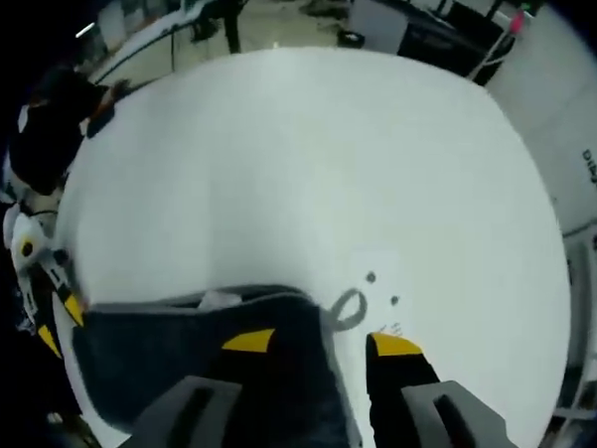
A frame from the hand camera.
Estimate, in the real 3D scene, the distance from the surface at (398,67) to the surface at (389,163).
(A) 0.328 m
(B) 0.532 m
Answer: A
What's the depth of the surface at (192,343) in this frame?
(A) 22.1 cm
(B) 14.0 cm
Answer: B
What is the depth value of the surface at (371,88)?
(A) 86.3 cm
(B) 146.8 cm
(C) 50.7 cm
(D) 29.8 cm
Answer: D
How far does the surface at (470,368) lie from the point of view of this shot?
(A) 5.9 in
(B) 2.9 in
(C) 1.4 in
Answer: A
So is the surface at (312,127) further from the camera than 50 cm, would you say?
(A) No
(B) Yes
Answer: A
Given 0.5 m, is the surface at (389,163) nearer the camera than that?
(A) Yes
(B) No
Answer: A
